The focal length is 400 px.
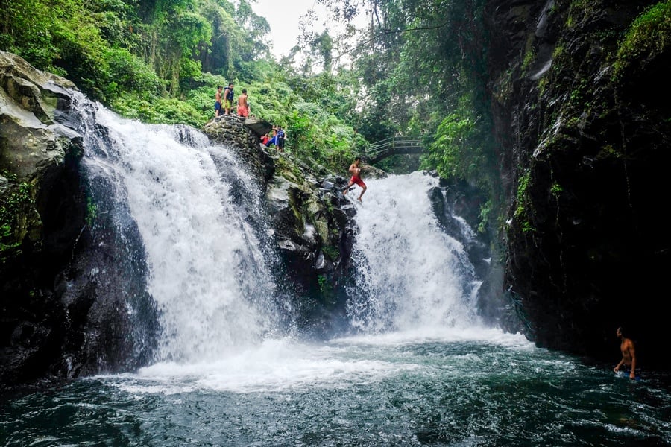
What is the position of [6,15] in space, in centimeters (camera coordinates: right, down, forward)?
(-875, -554, 1066)

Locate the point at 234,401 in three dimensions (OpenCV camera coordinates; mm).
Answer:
(-1538, 2708, 6102)

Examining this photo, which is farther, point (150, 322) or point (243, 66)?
point (243, 66)

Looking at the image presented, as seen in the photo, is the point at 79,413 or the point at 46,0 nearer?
the point at 79,413

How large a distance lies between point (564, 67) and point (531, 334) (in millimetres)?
7087

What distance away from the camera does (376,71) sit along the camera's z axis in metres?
28.8

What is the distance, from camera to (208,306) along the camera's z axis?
404 inches

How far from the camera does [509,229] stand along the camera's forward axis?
10.4 m

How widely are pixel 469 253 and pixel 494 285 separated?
204cm

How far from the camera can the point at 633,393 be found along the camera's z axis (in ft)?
20.5

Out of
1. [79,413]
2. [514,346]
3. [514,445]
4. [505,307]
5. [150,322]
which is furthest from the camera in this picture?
[505,307]

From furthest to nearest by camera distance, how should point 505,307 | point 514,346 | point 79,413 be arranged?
point 505,307
point 514,346
point 79,413

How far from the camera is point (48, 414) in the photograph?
17.9ft

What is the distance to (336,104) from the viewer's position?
30000mm

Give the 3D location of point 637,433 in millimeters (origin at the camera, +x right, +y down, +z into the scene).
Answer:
(3499, 2437, 4637)

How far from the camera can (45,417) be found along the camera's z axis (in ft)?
17.5

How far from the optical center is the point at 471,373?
25.5 ft

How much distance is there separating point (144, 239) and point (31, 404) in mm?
4696

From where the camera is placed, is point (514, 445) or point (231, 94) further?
point (231, 94)

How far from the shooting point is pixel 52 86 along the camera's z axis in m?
8.93

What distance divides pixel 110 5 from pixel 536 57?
17.2 metres

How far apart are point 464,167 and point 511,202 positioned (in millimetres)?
4329

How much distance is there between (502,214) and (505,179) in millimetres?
1464
